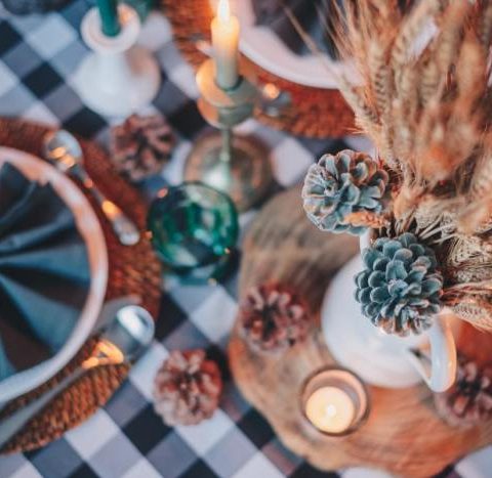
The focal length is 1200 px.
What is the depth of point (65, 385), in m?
1.080
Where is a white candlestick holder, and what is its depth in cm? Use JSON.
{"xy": [116, 67], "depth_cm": 114.3}
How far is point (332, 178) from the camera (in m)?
0.856
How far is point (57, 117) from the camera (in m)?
1.164
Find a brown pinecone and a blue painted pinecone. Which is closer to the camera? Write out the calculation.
Brown pinecone: pixel (187, 388), depth ≈ 107.1 cm
Blue painted pinecone: pixel (399, 285), depth ≈ 86.3 cm
Compare the depths: 86.3 < 107.1
Closer to the camera: blue painted pinecone
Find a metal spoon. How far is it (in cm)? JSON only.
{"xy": [75, 167], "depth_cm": 112.3}
